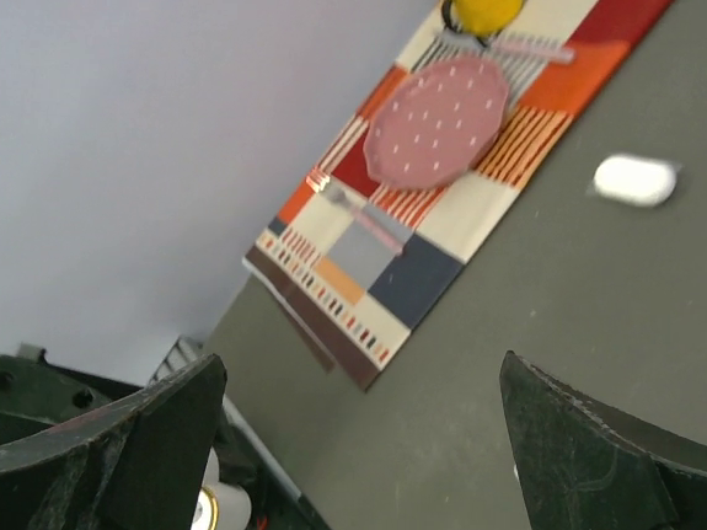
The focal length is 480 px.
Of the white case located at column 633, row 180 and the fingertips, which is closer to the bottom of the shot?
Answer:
the fingertips
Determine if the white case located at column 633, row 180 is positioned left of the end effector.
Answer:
no
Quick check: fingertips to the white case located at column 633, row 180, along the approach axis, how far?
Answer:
approx. 26.8 centimetres
